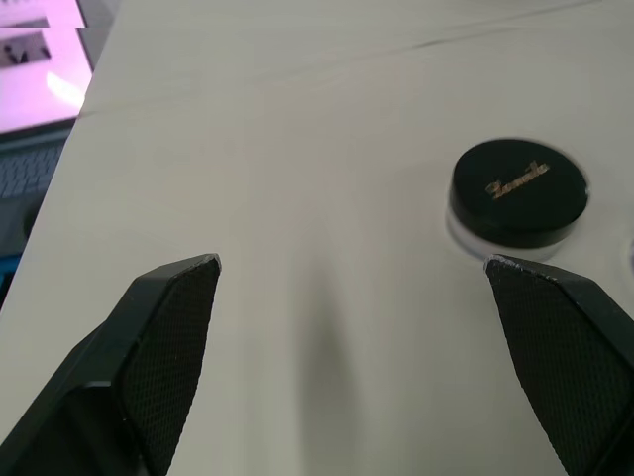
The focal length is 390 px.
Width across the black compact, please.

Approximately 2.0 in

